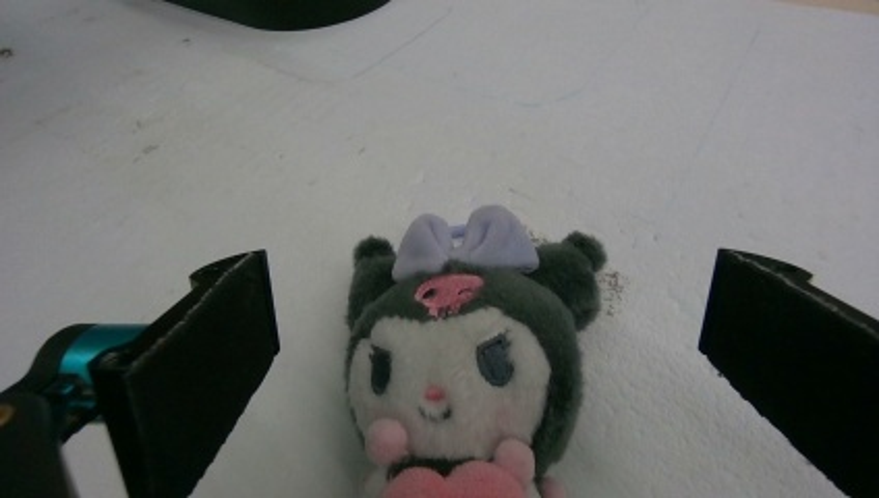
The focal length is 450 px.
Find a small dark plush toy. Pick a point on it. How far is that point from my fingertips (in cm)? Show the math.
Where the fingertips would meet: pixel (474, 274), depth ≈ 11.2 cm
Small dark plush toy: pixel (471, 306), depth ≈ 11.0 cm
Forward = object depth − fingertip depth = 11.0 − 11.2 = -0.2 cm
Right of the fingertips ≈ -0.1 cm
Down from the fingertips ≈ 0.7 cm
Total distance = √(forward² + right² + down²) = √((-0.2)² + (-0.1)² + 0.7²) = 0.7 cm
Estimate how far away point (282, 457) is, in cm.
14.3
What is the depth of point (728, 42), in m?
0.283
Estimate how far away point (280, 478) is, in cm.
13.9
